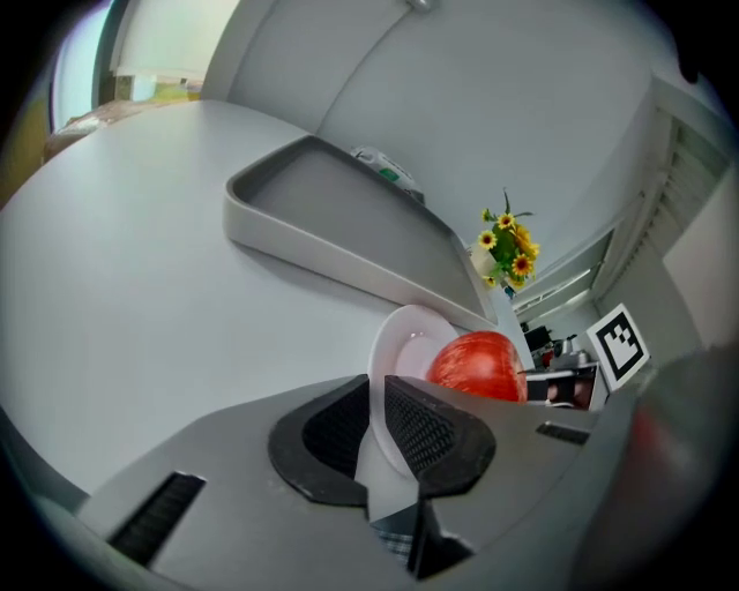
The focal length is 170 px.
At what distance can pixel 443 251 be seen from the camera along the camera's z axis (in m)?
0.326

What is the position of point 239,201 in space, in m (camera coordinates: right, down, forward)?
(-0.083, -0.058, 0.086)

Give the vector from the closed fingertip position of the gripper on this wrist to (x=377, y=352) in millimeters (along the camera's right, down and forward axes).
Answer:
(-4, -8, 21)

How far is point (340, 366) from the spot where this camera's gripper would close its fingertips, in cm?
3.0

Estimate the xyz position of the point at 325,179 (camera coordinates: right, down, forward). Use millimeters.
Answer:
(-61, -151, 201)

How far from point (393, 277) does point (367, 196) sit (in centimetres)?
17.1

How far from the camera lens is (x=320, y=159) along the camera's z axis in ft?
0.738

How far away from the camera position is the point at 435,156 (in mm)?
479

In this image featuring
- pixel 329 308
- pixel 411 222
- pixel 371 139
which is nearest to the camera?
pixel 329 308

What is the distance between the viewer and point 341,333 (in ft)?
0.419

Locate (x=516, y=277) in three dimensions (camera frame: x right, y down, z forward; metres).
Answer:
(0.310, -0.035, 0.310)

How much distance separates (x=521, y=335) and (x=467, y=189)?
597mm

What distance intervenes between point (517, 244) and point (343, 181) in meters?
0.330

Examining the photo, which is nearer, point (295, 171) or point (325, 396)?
point (325, 396)

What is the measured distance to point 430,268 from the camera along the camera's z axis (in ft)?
0.816

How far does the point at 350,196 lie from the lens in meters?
0.214

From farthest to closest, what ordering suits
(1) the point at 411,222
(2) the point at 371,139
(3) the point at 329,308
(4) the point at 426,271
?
1. (2) the point at 371,139
2. (1) the point at 411,222
3. (4) the point at 426,271
4. (3) the point at 329,308

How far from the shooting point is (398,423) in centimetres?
9.2

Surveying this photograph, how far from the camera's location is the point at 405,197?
33.1 centimetres

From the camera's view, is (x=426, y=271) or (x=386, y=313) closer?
(x=386, y=313)

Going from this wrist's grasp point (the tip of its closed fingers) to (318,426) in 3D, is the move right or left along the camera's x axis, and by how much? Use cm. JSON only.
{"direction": "left", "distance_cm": 3.0}

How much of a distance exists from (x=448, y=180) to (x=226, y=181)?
69.8 centimetres

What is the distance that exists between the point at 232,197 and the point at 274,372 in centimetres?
11.1

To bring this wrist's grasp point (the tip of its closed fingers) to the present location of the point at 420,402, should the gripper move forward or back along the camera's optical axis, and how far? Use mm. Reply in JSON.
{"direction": "back", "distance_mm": 35}

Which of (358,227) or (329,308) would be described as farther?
(358,227)

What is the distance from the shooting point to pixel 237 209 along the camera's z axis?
3.42 inches

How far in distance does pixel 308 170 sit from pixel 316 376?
0.772ft
